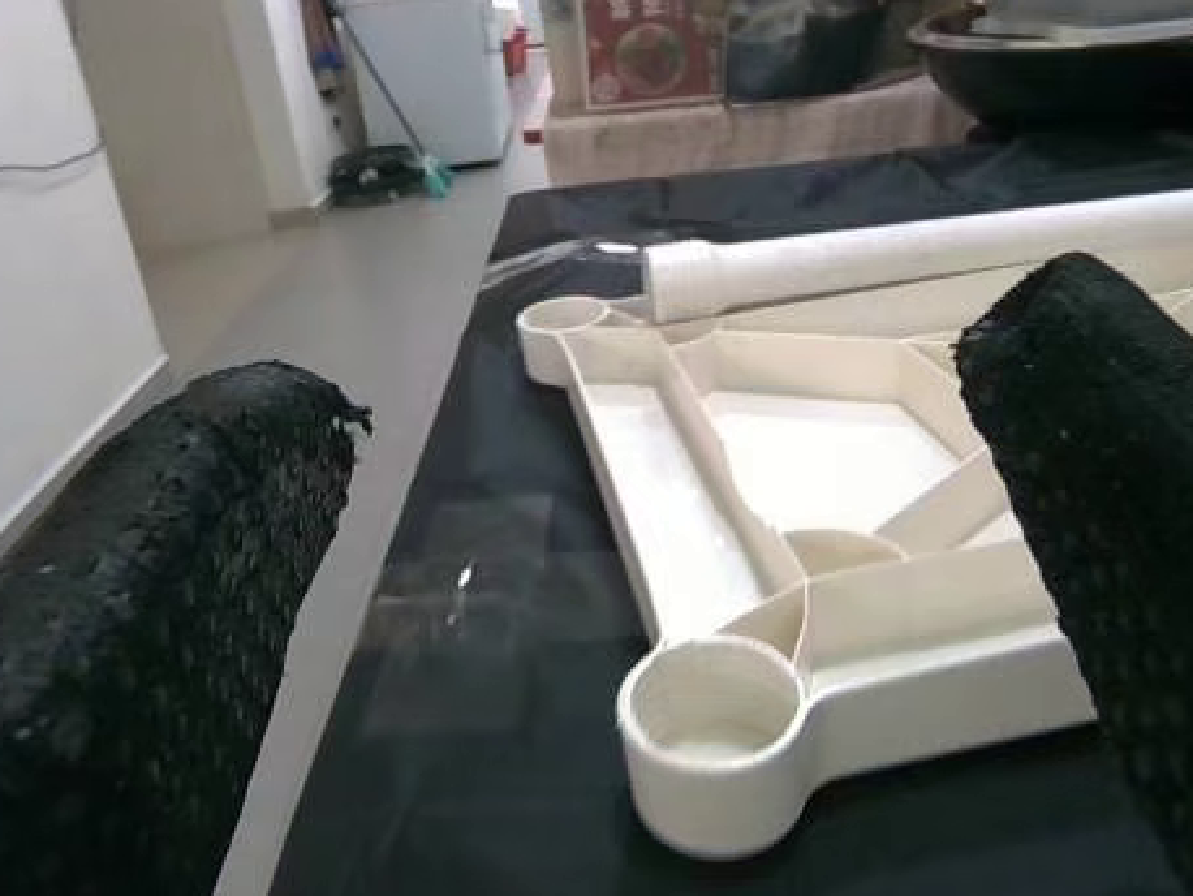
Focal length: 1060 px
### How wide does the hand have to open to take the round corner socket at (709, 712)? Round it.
5cm

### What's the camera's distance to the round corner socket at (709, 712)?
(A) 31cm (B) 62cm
A

